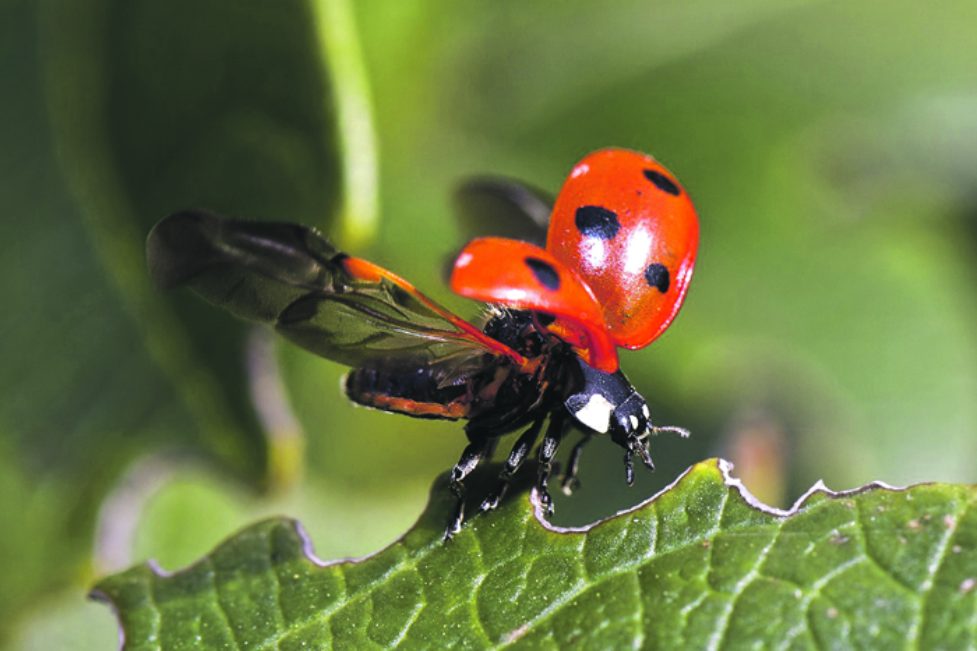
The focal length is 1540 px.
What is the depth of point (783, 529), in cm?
3.1
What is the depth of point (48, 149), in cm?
4.6
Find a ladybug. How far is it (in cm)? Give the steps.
Location: (524, 321)
Endpoints: (155, 283), (670, 317)
Size in the image = √((670 − 155)² + (317 − 283)²) = 516 px
Real size ≈ 1.2 cm
Distance from the camera = focal length × real size ÷ size in the image = 1540 × 1.2 ÷ 516 = 3.6 cm
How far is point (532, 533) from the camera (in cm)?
3.3
